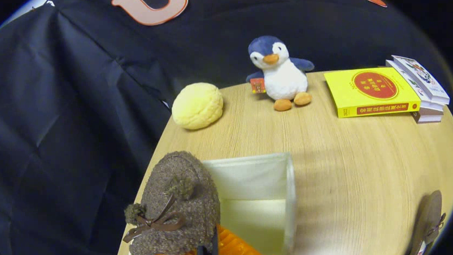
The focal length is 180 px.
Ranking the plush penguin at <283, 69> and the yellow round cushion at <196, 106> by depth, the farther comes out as the yellow round cushion.
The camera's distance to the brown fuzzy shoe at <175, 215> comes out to 0.122 meters.
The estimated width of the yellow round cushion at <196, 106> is 0.143 meters.
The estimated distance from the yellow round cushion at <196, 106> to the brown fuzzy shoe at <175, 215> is 0.392 meters.
